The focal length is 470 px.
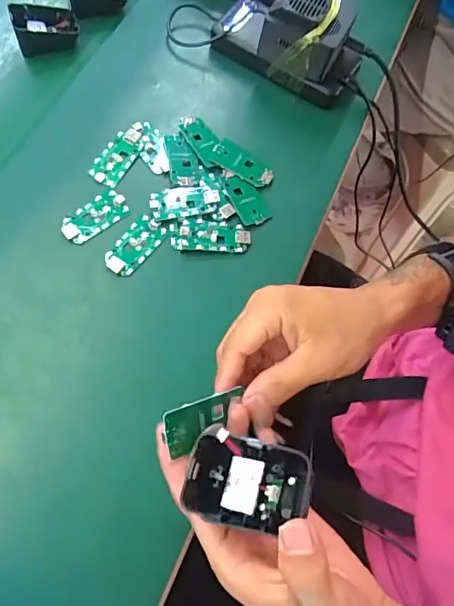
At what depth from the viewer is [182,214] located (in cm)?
42.8

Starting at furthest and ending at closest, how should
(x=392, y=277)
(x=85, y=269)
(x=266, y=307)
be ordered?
1. (x=85, y=269)
2. (x=392, y=277)
3. (x=266, y=307)

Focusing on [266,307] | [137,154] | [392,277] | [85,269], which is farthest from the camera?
[137,154]

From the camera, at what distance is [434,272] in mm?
356

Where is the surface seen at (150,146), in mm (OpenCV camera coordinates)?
(-76, -156, 453)

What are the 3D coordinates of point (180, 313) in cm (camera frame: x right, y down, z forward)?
(-4.2, 0.9, 41.4)

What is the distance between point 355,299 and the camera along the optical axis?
321 millimetres

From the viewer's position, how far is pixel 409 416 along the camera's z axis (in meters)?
0.451

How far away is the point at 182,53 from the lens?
50.6 centimetres

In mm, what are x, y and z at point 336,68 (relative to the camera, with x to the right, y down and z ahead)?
(114, -248, 489)

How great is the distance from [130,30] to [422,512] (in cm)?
55.9

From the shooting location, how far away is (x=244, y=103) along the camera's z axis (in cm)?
50.0

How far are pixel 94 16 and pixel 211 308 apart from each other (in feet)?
1.224

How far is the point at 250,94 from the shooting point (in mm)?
506

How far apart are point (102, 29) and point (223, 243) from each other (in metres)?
0.313

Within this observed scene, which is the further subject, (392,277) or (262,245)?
(262,245)

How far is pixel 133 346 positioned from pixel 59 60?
33.6cm

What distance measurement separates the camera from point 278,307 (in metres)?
0.300

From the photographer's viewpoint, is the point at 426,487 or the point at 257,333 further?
the point at 426,487

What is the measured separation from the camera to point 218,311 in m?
0.419

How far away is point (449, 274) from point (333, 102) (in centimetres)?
24.7

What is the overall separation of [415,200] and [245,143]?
0.506 metres

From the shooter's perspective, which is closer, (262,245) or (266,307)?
(266,307)
